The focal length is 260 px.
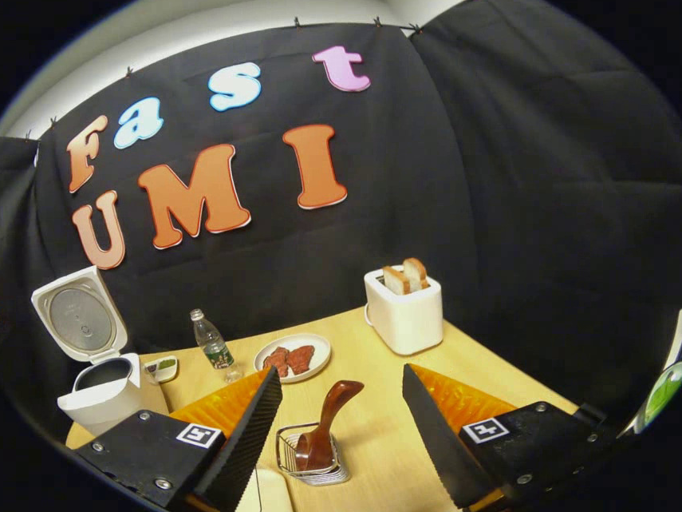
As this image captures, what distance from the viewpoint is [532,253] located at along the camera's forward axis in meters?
0.649

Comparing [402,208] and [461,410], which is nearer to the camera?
[461,410]

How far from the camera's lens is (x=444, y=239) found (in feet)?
2.959

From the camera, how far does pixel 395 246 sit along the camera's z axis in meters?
0.886

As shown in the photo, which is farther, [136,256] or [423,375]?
[136,256]

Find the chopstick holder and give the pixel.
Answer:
(312, 457)

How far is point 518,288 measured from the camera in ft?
2.357

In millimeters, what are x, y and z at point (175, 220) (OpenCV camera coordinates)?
(-540, -131, 706)

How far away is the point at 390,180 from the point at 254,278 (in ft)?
1.925

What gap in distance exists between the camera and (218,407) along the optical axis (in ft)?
0.289

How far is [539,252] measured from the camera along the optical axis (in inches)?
24.44

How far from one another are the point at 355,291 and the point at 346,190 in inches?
15.47

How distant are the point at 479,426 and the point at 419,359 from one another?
45.7 centimetres

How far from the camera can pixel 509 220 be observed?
70.9cm

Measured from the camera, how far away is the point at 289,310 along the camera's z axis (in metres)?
0.853

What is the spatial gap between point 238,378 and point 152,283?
1.703 feet

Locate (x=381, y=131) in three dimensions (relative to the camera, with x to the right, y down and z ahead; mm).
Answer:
(142, -490, 786)

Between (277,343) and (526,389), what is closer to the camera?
(526,389)
